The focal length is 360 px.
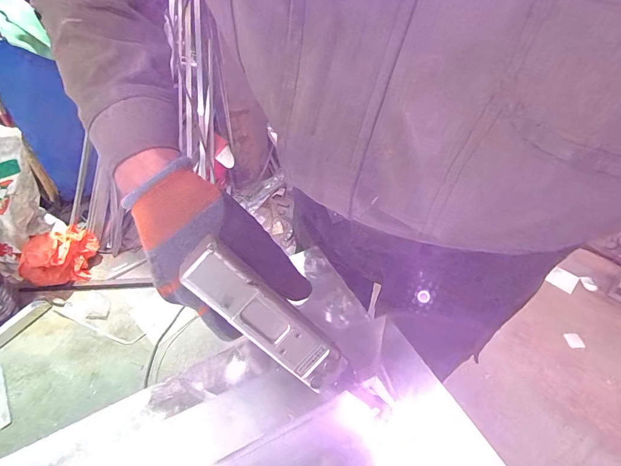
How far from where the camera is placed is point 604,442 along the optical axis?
1039 mm

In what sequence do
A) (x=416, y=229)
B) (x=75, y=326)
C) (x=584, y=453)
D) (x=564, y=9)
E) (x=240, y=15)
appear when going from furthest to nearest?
(x=75, y=326) > (x=584, y=453) > (x=416, y=229) > (x=240, y=15) > (x=564, y=9)

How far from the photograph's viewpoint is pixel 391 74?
0.643 ft

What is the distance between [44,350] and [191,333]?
0.524m

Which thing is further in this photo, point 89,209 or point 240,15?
point 89,209

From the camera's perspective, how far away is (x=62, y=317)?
1.215 m

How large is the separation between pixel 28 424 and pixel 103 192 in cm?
82.8

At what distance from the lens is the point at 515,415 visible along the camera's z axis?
1.131 m

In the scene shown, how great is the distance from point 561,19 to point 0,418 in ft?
5.078

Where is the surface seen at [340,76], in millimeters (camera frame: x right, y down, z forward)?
(16, -90, 207)

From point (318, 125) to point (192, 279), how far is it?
124mm

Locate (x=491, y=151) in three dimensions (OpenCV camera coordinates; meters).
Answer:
(0.080, -0.037, 0.171)

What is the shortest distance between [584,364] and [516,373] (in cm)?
21.2

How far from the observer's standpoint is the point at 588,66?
0.406ft

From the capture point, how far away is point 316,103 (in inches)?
8.62

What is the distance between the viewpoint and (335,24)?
0.189 meters

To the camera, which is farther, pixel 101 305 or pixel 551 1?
pixel 101 305

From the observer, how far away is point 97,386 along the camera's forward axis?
108.1cm

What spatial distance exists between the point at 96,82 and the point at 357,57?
201 millimetres

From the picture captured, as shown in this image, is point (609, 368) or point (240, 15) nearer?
point (240, 15)

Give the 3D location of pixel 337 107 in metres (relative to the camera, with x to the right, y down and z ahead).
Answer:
(0.015, -0.076, 0.218)

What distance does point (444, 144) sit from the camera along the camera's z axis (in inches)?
7.57

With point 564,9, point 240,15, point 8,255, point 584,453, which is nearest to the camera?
point 564,9
